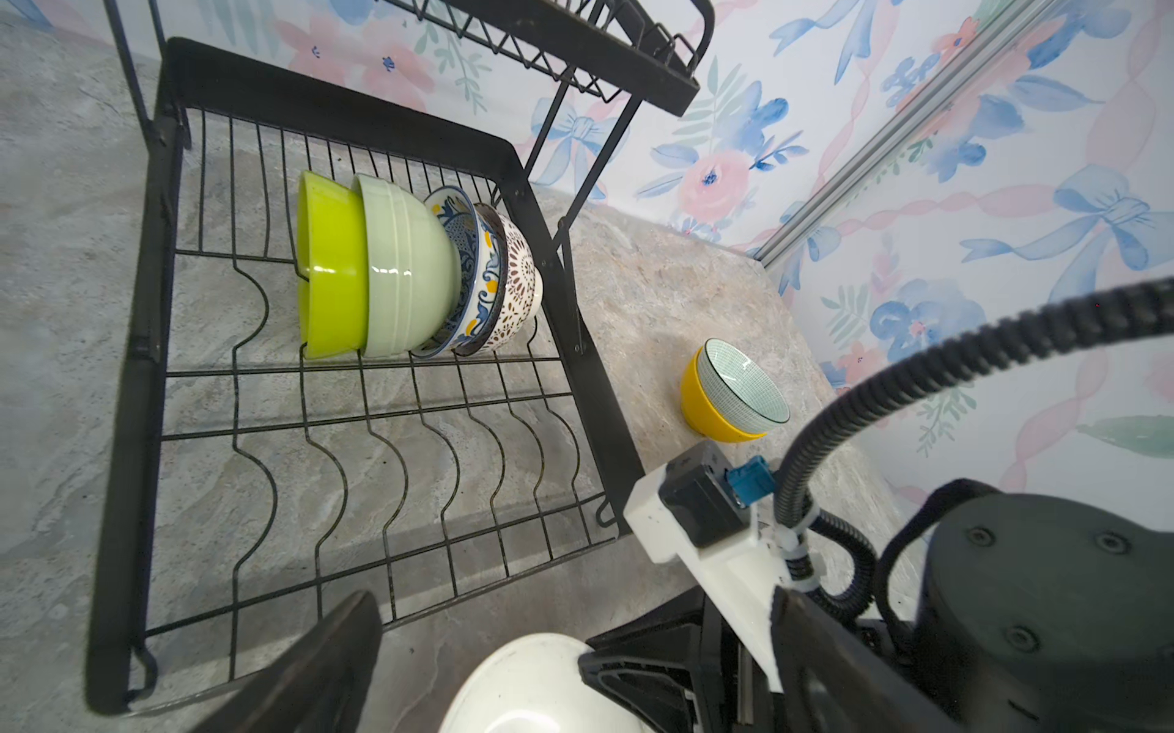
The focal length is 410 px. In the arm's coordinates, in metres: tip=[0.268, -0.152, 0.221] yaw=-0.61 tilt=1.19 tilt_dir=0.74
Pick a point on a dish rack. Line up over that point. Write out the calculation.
Dish rack: at (135, 443)
Going straight down, the gripper lands at: (410, 670)
Gap right in the picture ≈ -0.149 m
Gap up in the picture ≈ 0.072 m
Picture right, in the arm's axes = (cos(yaw), sin(yaw)) = (cos(-0.61), sin(-0.61)) = (0.820, -0.573)
Picture up, in the arm's axes = (-sin(yaw), cos(yaw)) = (0.573, 0.820)
Move = gap right * picture right + gap up * picture up = -0.149 * (0.820, -0.573) + 0.072 * (0.573, 0.820) = (-0.081, 0.144) m
Goal = tip + move = (0.268, -0.152) + (-0.081, 0.144) = (0.187, -0.008) m
Length of the move = sqrt((-0.081)^2 + 0.144^2) = 0.165 m
Lined up to begin with (within 0.02 m)? 0.165 >= 0.02, so no
